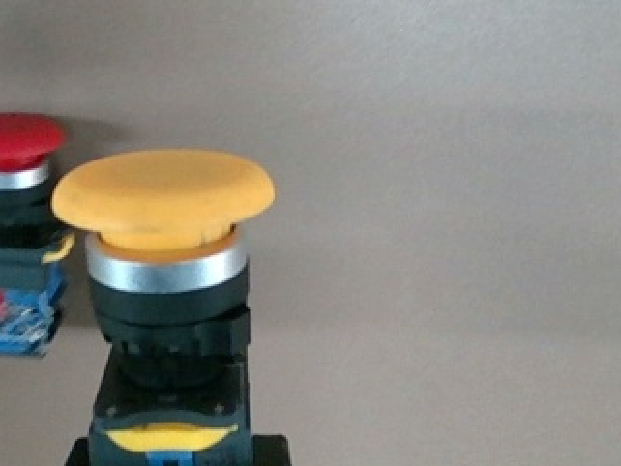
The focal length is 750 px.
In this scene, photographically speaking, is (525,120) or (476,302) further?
(476,302)

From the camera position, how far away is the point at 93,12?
9.50 inches

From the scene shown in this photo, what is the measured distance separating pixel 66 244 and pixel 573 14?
0.187m

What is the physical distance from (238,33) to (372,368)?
135 millimetres

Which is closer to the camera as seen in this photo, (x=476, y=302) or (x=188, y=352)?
(x=188, y=352)

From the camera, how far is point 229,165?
138mm

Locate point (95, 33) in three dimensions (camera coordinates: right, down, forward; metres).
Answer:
(-0.072, -0.067, 0.244)

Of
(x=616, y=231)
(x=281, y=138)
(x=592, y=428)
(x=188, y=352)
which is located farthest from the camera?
(x=592, y=428)

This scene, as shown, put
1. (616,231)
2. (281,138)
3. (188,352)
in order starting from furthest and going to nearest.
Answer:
(616,231)
(281,138)
(188,352)

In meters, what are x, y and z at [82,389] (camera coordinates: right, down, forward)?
(-0.089, 0.061, 0.286)

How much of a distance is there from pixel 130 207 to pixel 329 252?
15.7 centimetres

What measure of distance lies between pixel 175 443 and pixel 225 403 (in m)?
0.011

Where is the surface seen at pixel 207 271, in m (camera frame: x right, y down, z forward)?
(-0.017, 0.006, 0.126)

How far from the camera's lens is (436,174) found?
269 mm

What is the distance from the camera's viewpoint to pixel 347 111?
0.850 ft

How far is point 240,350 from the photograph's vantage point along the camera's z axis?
5.52 inches

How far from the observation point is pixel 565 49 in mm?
259

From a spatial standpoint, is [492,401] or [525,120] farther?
[492,401]

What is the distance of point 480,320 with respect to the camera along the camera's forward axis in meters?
0.289

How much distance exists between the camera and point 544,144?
0.269m

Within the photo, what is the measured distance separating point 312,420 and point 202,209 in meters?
0.190

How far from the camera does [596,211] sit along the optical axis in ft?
0.914

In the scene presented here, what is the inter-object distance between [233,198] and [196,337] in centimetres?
2.5
